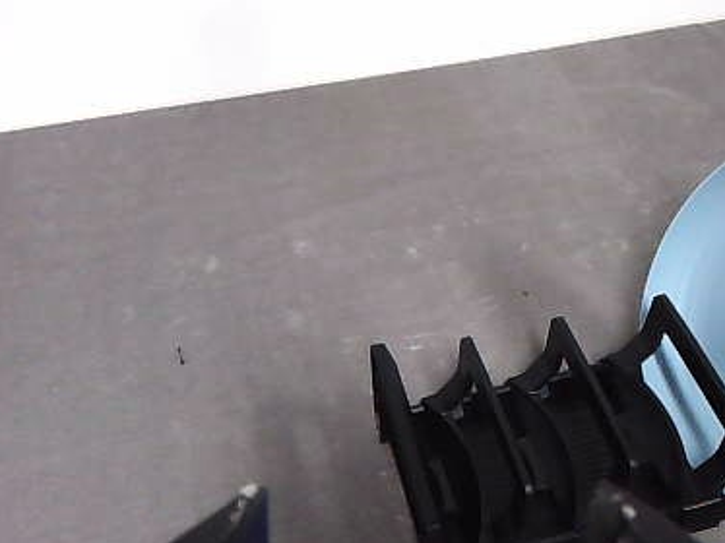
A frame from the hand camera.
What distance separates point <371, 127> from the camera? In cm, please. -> 76.2 centimeters
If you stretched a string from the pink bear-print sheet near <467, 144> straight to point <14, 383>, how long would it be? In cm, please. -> not visible
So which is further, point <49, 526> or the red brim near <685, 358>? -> not in the image
